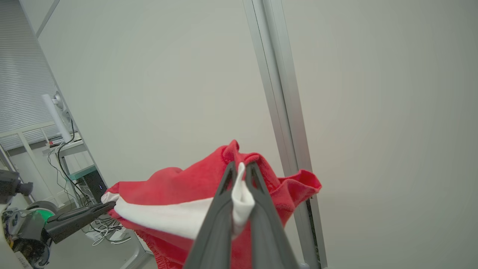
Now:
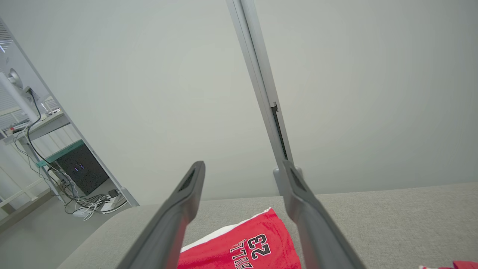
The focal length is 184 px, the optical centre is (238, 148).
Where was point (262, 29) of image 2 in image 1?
[307, 91]
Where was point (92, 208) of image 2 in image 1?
[103, 233]
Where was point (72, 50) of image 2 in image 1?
[99, 86]
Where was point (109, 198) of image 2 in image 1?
[120, 226]
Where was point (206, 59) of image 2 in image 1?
[230, 117]
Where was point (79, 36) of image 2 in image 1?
[106, 73]
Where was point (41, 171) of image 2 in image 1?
[67, 184]
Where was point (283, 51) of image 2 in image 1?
[335, 124]
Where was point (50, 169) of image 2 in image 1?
[77, 184]
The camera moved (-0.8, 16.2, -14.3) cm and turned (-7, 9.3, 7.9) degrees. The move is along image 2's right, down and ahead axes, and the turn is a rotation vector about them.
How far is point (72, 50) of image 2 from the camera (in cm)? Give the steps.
Match in image 1: (99, 86)
Lens distortion: too large to triangulate
Depth by eye ≈ 73.5 cm
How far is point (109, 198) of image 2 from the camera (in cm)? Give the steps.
Match in image 1: (120, 226)
Lens distortion: small
Corrected for the turn = (120, 226) rotated by (7, -9.3, -7.9) degrees = (92, 227)
Disparity in y = 227 - 198 = 29 px
Pixels from centre = 227 - 148 = 79 px
Depth = (focal length * move down - pixels from centre * move ahead) / disparity = (184 * 16.2 - 79 * (-14.3)) / 29 = (2980.8 - (-1129.7)) / 29 = 4110.5 / 29 = 141.7 cm
